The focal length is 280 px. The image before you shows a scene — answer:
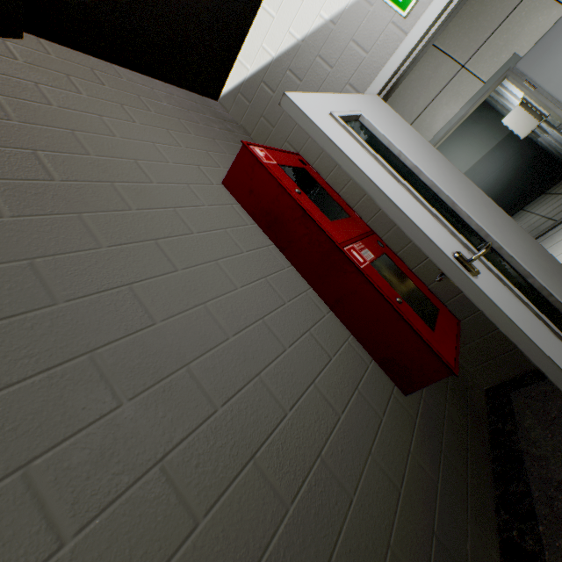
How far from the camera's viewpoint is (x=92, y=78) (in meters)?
1.63

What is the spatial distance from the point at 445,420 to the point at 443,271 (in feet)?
2.97

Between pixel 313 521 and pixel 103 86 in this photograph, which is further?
pixel 103 86

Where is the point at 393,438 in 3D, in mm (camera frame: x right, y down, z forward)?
(485, 678, 1208)

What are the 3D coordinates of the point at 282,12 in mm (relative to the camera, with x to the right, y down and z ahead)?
(10, -2072, 2170)

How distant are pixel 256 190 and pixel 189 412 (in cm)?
121

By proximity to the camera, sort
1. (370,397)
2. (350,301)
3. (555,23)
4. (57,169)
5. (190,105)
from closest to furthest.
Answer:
(57,169) → (370,397) → (350,301) → (190,105) → (555,23)

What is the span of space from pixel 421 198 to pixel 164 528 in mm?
1455

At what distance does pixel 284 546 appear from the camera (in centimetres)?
73

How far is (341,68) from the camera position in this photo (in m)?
2.05

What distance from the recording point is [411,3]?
1726 millimetres

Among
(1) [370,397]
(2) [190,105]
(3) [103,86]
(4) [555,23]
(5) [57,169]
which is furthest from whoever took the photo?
(4) [555,23]

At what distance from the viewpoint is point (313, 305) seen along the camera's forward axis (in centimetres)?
148

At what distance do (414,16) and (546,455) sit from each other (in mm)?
2565

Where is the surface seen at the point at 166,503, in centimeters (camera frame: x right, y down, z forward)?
(-26, 51, 64)

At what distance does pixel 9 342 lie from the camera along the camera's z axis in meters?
0.66

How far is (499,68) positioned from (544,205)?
3146 millimetres

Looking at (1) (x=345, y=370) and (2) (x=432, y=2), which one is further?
(2) (x=432, y=2)

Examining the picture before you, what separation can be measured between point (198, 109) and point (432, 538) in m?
2.91

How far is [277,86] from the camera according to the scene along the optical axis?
2.34 meters

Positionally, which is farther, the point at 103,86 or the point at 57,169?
the point at 103,86

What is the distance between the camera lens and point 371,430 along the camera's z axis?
45.6 inches

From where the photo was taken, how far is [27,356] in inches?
26.2
